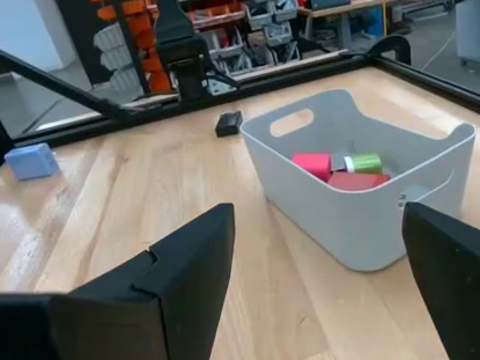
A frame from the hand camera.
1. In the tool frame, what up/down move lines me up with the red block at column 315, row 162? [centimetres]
8.8 centimetres down
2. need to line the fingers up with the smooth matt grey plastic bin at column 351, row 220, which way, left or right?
right
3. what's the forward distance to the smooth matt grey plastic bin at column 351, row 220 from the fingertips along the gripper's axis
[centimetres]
13.1 centimetres
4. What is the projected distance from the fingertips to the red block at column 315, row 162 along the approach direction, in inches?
10.5 inches
